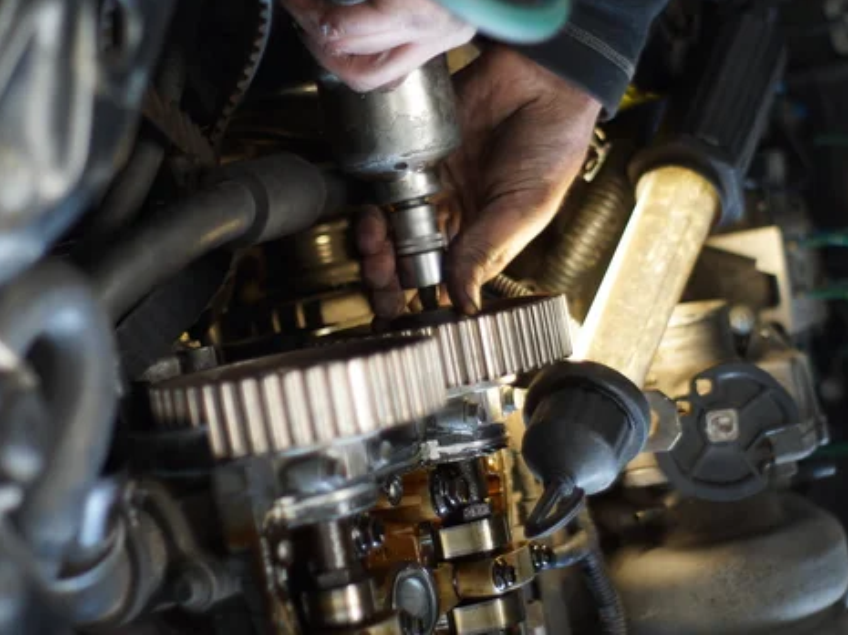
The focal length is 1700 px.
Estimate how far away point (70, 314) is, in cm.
55.9
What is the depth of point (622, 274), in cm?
89.8
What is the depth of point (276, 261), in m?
0.962
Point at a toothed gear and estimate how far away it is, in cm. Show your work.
Position in the image: (307, 395)
Edge pixels: (154, 416), (442, 376)
Size in the image = √((442 - 154)² + (416 - 376)²) = 291 px
True size ≈ 11.1 cm
Depth = focal length · true size / size in the image = 1700 · 11.1 / 291 = 64.8 cm
